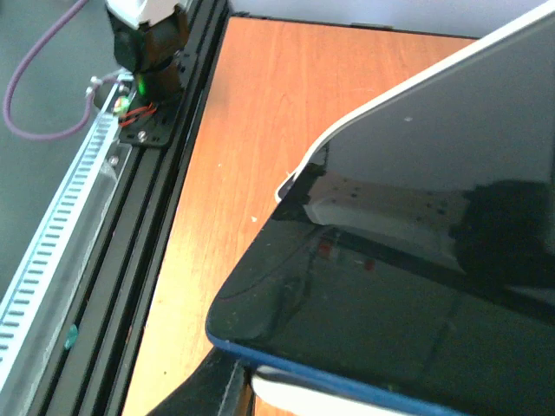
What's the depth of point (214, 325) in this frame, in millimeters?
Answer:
76
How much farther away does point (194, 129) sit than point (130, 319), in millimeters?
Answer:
148
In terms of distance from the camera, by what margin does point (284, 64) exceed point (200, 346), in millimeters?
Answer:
220
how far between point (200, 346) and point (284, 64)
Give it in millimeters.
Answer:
449
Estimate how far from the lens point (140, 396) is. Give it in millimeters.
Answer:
322
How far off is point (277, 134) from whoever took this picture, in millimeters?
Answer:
490
